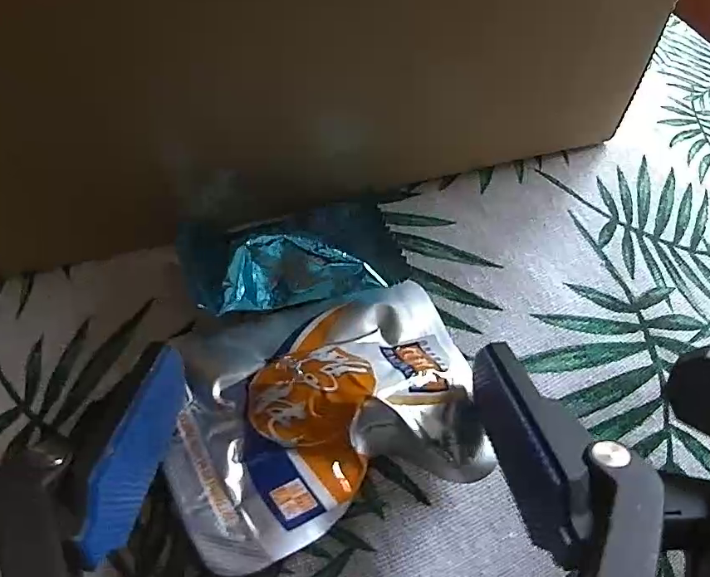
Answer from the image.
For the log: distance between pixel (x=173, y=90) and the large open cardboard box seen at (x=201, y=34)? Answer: Just about 1.6 cm.
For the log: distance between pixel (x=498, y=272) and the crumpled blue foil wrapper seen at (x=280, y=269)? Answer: Just about 6.8 cm.
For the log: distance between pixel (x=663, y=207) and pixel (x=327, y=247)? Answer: Just about 14.0 cm.
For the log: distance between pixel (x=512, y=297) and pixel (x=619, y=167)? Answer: Just about 8.9 cm.
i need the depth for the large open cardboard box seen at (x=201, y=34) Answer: Around 9.3 cm.
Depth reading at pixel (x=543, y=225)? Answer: The camera is 16.6 cm from pixel (x=543, y=225).
